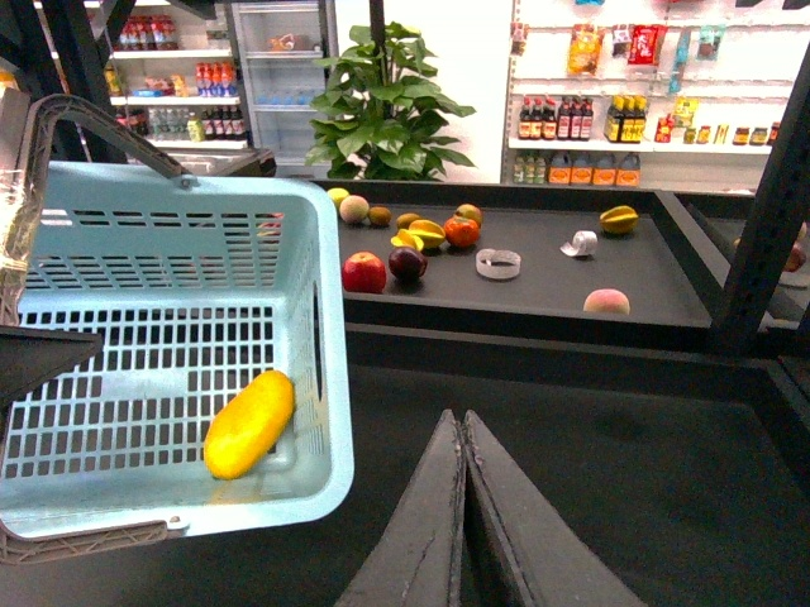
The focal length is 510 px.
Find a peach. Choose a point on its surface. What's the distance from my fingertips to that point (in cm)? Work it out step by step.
Where the fingertips would meet: at (445, 422), depth: about 10.0 cm
Peach: at (606, 302), depth: about 92.1 cm
Forward = object depth - fingertip depth = 92.1 - 10.0 = 82.1 cm
Right of the fingertips: about 36.1 cm
Down from the fingertips: about -3.5 cm
Total distance = sqrt(forward^2 + right^2 + down^2) = sqrt(82.1^2 + 36.1^2 + (-3.5)^2) = 89.8 cm
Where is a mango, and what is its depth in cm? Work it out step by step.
Location: (249, 424)
Edge pixels: (208, 467), (292, 383)
Apparent size = sqrt((292 - 208)^2 + (467 - 383)^2) = 119 px
Actual size: about 11.7 cm
Depth = focal length * actual size / apparent size = 510 * 11.7 / 119 = 50.1 cm
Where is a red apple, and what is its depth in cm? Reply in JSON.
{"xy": [363, 271], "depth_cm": 99.8}
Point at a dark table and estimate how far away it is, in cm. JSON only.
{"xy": [658, 481], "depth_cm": 63.1}
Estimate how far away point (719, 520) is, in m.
0.58
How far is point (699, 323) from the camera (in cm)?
80.4
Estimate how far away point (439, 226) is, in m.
1.21
